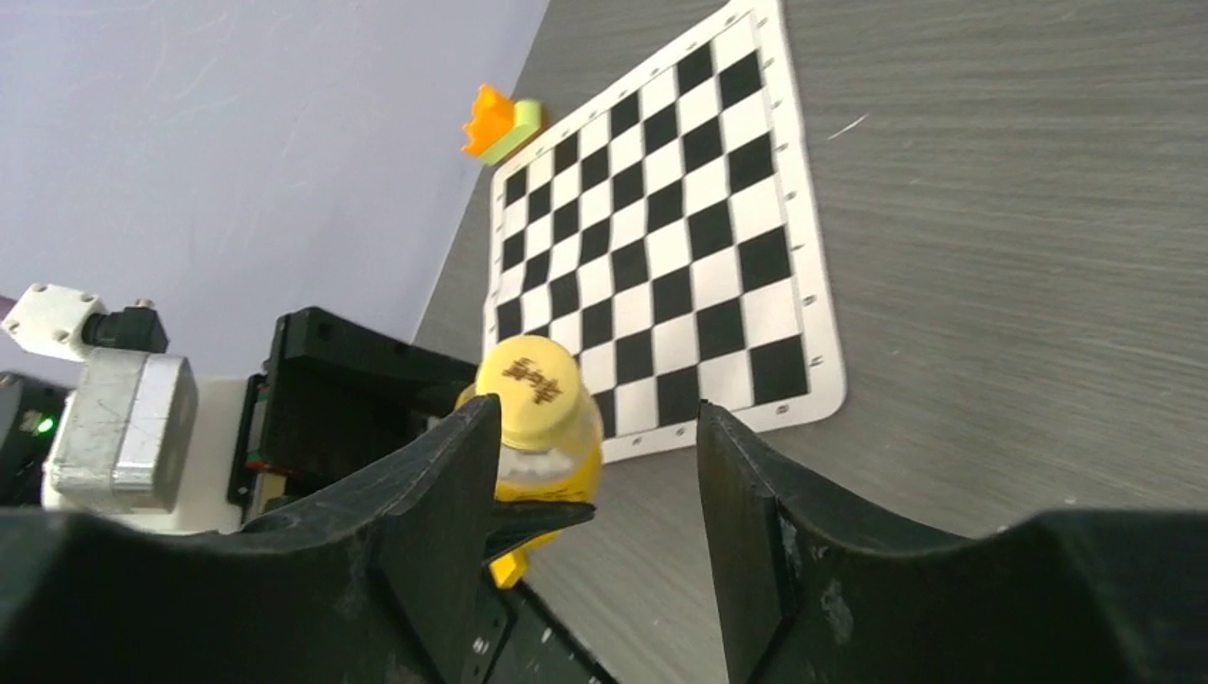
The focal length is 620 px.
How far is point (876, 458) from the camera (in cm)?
31.3
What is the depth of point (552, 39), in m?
0.650
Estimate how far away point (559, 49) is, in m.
0.636
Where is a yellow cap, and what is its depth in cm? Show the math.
Location: (530, 369)
Opposite edges: (505, 340), (558, 436)
Apparent size = sqrt((558 - 505)**2 + (436 - 340)**2) = 110 px
Physical size ~ 3.1 cm
Depth = focal length * physical size / apparent size = 620 * 3.1 / 110 = 17.5 cm
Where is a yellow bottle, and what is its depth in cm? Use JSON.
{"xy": [552, 412], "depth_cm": 16.7}
